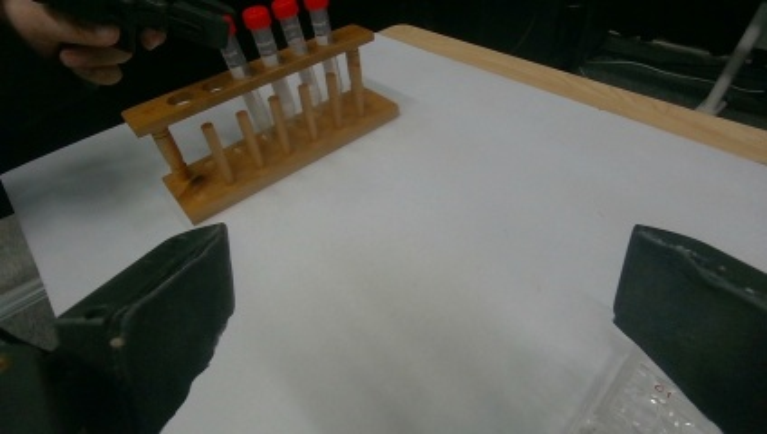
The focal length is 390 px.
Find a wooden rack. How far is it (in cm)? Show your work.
Location: (208, 185)
Edge pixels: (168, 163), (361, 67)
Size in pixels = sqrt((361 - 168)^2 + (163 - 67)^2) = 216 px
Physical size: about 20.7 cm
Distance from the camera = focal length * physical size / size in pixels = 390 * 20.7 / 216 = 37.4 cm
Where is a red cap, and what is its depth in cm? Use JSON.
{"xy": [257, 18], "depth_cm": 32.0}
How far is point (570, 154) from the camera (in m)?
0.37
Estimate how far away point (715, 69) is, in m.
1.65
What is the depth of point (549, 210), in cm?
32.1
